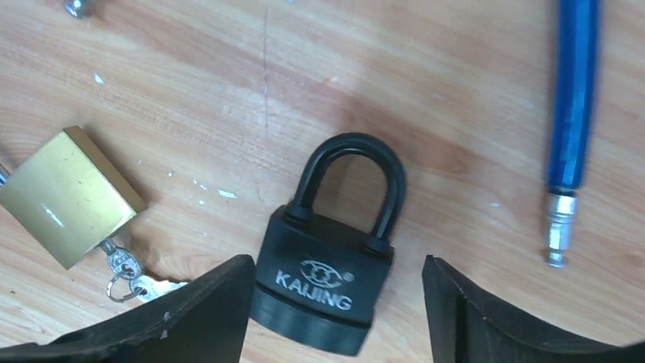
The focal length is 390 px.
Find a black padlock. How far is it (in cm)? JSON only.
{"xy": [325, 261], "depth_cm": 15.2}
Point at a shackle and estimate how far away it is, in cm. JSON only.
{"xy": [357, 144], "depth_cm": 14.8}
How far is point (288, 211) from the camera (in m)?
0.157
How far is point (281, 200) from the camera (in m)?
0.173
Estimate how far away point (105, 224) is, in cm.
17.1
